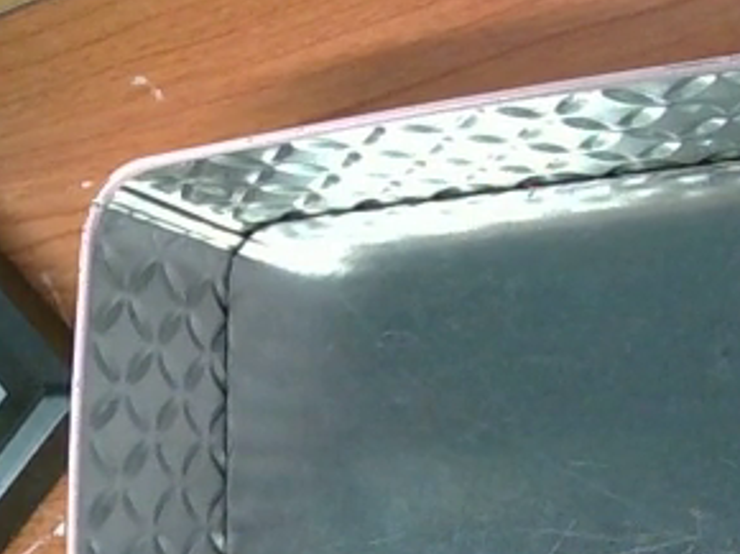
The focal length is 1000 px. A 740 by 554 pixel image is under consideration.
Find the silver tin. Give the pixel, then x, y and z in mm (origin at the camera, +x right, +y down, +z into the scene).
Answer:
(151, 404), at (-41, 24, 193)

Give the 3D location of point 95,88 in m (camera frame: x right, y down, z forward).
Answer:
(-0.066, -0.046, 0.253)

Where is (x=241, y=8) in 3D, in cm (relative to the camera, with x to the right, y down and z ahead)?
(-2.9, -6.1, 23.8)

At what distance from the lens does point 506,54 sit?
20.7cm

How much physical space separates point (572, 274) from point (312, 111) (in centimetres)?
7.2

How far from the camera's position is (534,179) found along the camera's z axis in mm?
191

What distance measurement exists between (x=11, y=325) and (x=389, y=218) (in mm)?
90

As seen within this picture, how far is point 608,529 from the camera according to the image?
0.578 feet

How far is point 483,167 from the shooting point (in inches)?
7.33

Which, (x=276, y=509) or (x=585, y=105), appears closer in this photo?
(x=585, y=105)

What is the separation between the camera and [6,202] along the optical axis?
0.258 metres

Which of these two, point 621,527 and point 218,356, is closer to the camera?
point 621,527

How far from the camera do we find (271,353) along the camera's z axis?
212 millimetres

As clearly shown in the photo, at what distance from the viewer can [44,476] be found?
228mm

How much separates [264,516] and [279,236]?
0.059 metres

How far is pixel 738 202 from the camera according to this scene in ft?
0.581

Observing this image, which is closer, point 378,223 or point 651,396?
point 651,396

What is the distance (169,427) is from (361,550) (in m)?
0.045
